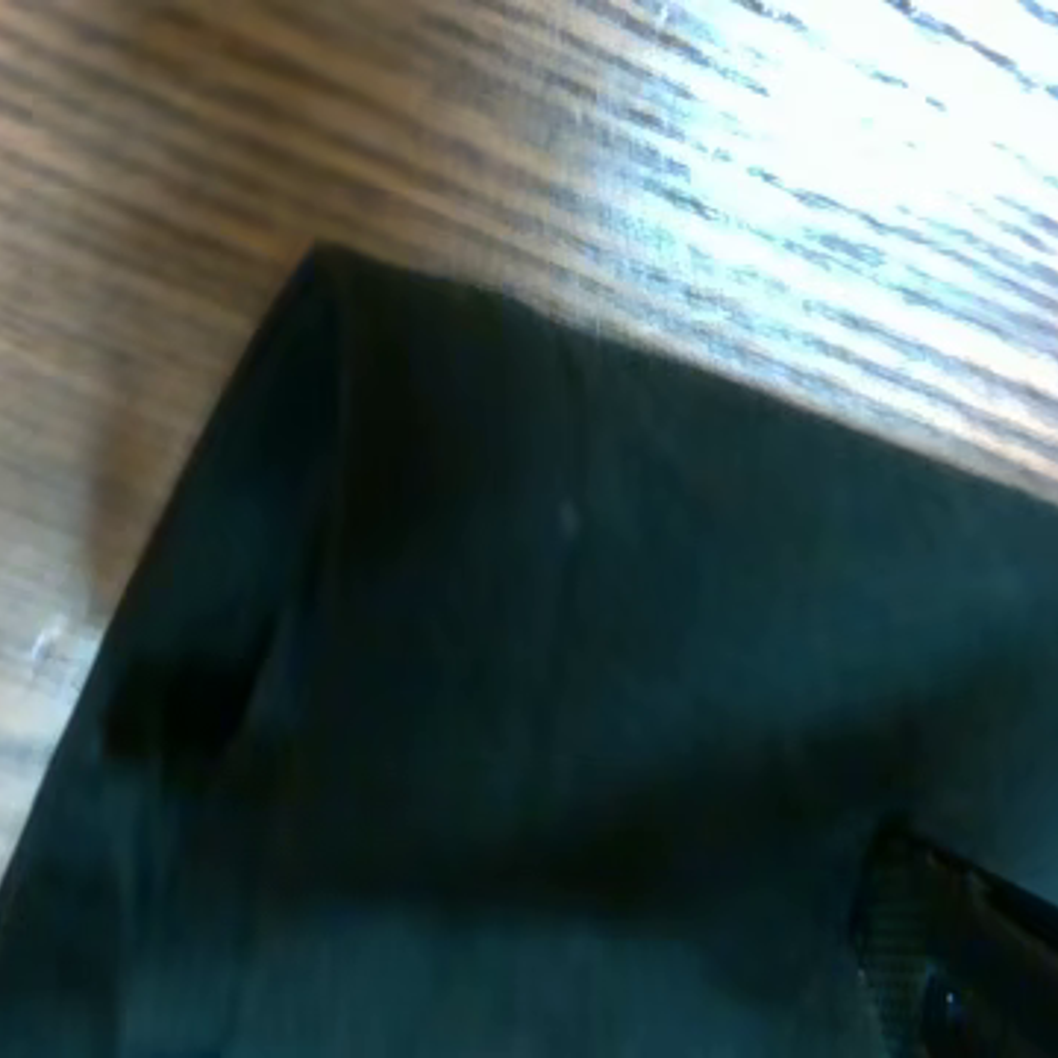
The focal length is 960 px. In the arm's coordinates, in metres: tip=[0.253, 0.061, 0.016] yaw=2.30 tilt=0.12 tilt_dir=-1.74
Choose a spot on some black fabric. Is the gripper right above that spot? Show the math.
Black fabric: at (568, 630)
Spot straight below the gripper: (419, 733)
Offset right in the image ≈ 0.018 m
Offset up in the image ≈ 0.014 m
Image right, in the arm's axes = (cos(yaw), sin(yaw)) = (cos(2.30), sin(2.30)) = (-0.666, 0.746)
Image up, in the arm's axes = (-sin(yaw), cos(yaw)) = (-0.746, -0.666)
Move = offset right × image right + offset up × image up = 0.018 × (-0.666, 0.746) + 0.014 × (-0.746, -0.666) = (-0.022, 0.004) m
Target = tip + move = (0.253, 0.061) + (-0.022, 0.004) = (0.231, 0.065) m
Length of the move = √((-0.022)² + 0.004²) = 0.022 m
Lined up (within 0.02 m)? 0.022 ≥ 0.02, so no
